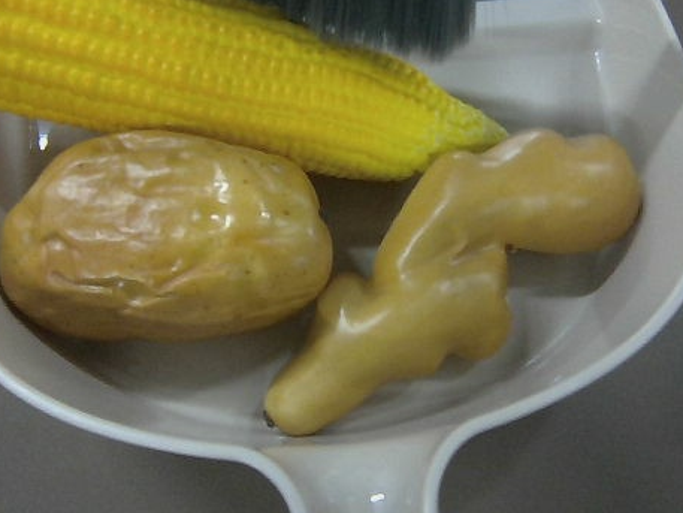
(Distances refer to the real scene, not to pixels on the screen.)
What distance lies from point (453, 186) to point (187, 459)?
11.5 cm

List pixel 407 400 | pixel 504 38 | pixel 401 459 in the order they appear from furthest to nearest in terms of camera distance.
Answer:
pixel 504 38 > pixel 407 400 > pixel 401 459

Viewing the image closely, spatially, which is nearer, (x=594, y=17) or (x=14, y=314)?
(x=14, y=314)

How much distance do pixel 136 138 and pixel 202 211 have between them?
0.105 feet

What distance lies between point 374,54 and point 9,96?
10.4 cm

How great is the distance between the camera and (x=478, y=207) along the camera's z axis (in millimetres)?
208

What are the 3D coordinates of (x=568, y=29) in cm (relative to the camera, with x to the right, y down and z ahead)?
(8.6, -8.6, 25.9)

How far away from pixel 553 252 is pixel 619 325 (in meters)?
0.03

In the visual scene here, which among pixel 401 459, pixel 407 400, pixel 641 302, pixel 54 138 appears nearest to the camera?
pixel 401 459

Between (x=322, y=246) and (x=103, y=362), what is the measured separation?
0.08 m

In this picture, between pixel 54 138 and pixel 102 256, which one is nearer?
pixel 102 256

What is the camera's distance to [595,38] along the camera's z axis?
0.843ft

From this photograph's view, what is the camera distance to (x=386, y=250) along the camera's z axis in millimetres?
208

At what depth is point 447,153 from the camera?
0.22 meters

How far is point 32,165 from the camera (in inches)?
9.11

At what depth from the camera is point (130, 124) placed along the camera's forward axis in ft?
0.66

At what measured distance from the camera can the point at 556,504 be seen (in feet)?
0.68

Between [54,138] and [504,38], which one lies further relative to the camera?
[504,38]

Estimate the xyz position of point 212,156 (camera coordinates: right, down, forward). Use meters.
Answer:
(-0.034, -0.027, 0.188)

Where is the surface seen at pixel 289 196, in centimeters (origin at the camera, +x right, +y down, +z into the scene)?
(-1.4, -1.6, 18.9)

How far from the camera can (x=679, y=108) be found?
0.734 ft

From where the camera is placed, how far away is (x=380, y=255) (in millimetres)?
210
